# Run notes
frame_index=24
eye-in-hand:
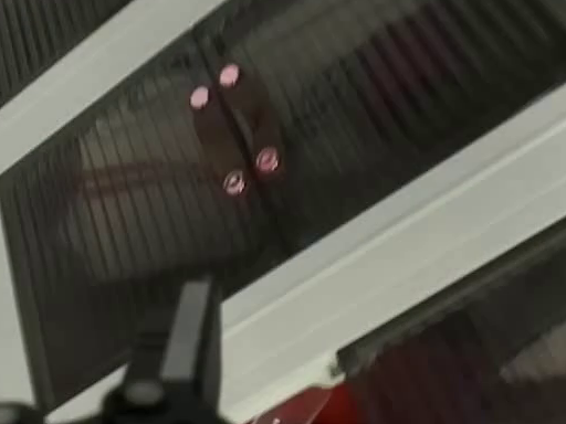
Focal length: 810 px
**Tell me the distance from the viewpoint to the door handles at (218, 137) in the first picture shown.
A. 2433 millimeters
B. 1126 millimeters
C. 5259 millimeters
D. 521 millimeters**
D. 521 millimeters

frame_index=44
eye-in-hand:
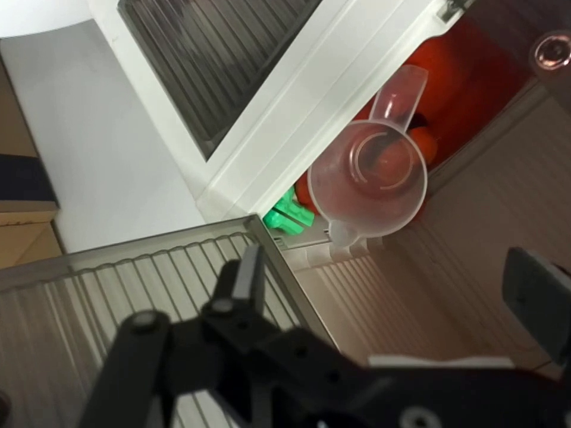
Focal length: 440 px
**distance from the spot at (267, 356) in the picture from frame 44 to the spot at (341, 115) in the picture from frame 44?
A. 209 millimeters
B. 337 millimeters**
A. 209 millimeters

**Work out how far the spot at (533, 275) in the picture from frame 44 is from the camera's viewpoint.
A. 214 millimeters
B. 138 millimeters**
B. 138 millimeters

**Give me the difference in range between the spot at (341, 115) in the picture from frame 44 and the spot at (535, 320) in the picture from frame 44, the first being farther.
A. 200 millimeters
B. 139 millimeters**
B. 139 millimeters

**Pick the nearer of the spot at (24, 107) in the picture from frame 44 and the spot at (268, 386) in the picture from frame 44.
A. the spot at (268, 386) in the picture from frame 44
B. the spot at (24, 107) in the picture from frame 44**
A. the spot at (268, 386) in the picture from frame 44

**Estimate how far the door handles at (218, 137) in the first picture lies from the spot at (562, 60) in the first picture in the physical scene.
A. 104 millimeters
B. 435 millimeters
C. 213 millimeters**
C. 213 millimeters

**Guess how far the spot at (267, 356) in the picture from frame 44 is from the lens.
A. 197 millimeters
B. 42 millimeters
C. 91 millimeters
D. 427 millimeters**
C. 91 millimeters

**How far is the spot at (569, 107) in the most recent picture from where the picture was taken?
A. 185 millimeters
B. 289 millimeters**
A. 185 millimeters

